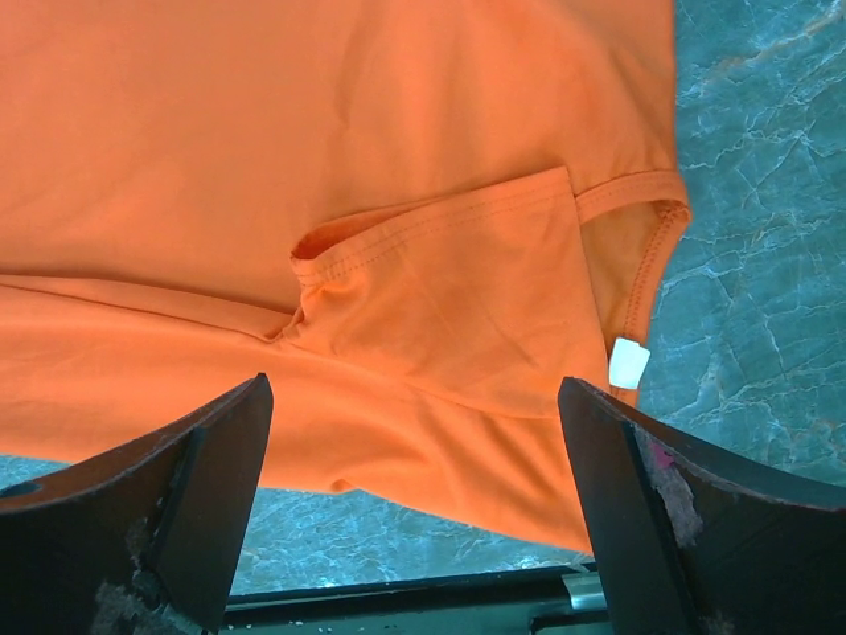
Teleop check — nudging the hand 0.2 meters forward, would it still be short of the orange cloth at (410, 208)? Nope.
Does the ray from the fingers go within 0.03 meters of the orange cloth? Nope.
